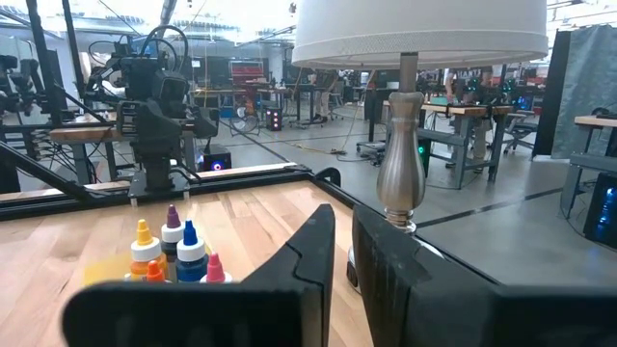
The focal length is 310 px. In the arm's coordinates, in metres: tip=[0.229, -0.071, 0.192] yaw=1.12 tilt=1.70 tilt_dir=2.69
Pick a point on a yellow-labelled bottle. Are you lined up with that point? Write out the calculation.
Yellow-labelled bottle: pixel (147, 252)
Where the gripper would land if it went straight down: below the picture
Error right in the picture: about -0.180 m
Error up in the picture: about 0.193 m
Picture right, in the arm's axes = (cos(yaw), sin(yaw)) = (cos(1.12), sin(1.12)) = (0.436, 0.900)
Picture up, in the arm's axes = (-sin(yaw), cos(yaw)) = (-0.900, 0.436)
Move = error right * picture right + error up * picture up = -0.180 * (0.436, 0.900) + 0.193 * (-0.900, 0.436) = (-0.252, -0.078) m
Target = tip + move = (0.229, -0.071) + (-0.252, -0.078) = (-0.023, -0.149) m
Length of the move = sqrt((-0.252)^2 + (-0.078)^2) = 0.264 m
Lined up (within 0.02 m)? 0.264 >= 0.02, so no
